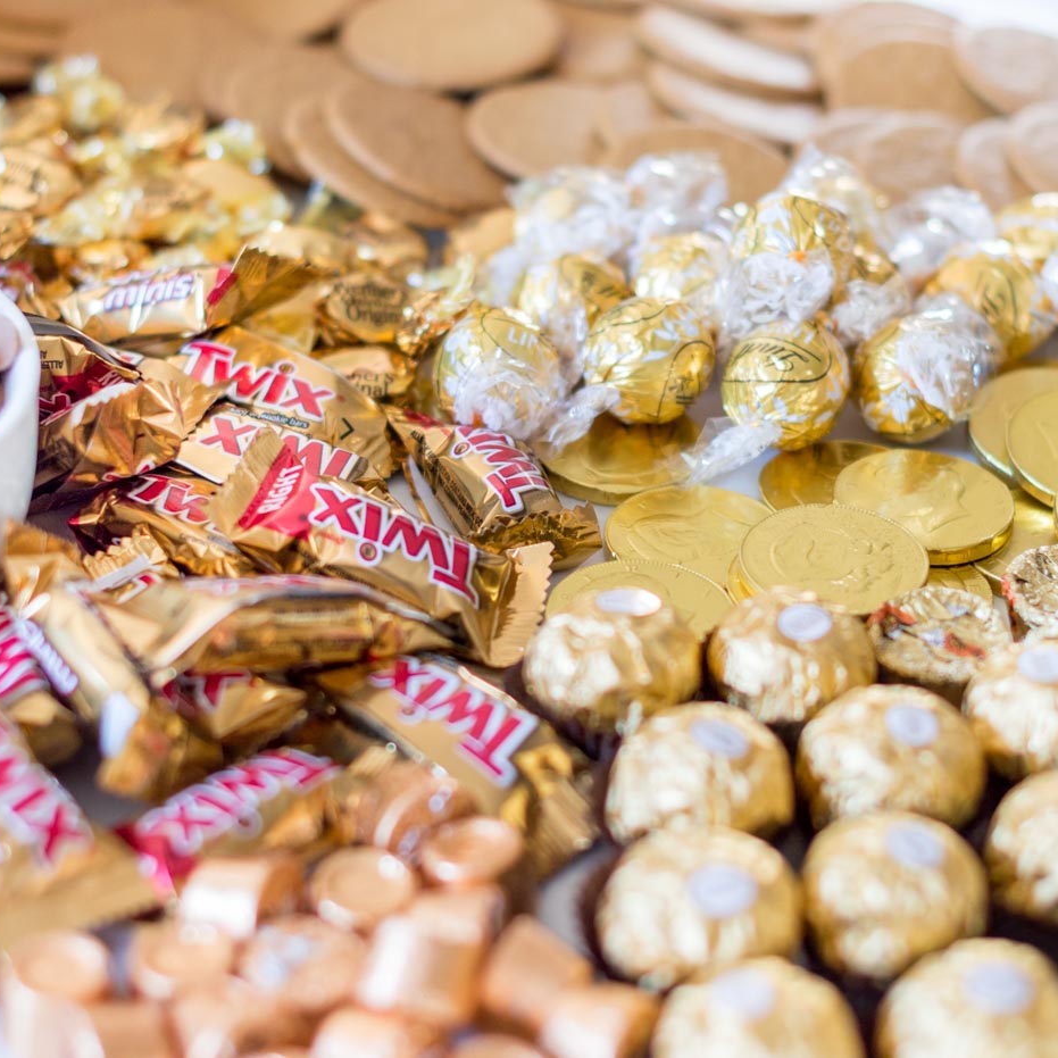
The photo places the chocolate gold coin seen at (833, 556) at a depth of 37.4cm.
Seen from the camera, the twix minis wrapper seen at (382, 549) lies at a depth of 34.6cm.
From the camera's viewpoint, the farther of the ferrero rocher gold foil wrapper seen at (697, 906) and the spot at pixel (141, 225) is the spot at pixel (141, 225).
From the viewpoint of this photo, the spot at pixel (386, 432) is 40.4cm away.
